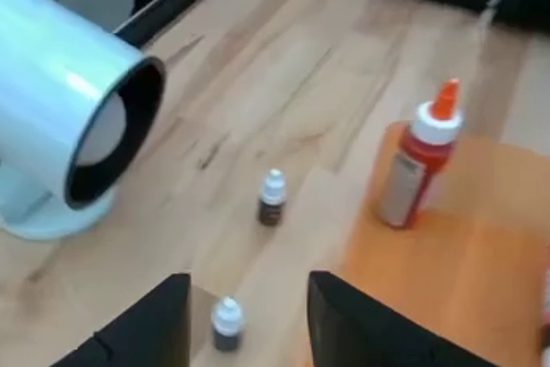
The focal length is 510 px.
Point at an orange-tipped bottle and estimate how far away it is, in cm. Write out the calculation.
Location: (419, 158)
Endpoints: (400, 141), (445, 163)
Size in pixels = √((445 - 400)² + (163 - 141)²) = 50 px
Physical size ≈ 3.2 cm
Depth = focal length · physical size / size in pixels = 510 · 3.2 / 50 = 32.6 cm
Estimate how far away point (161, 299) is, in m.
0.091
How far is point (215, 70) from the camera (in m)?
0.526
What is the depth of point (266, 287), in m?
0.356
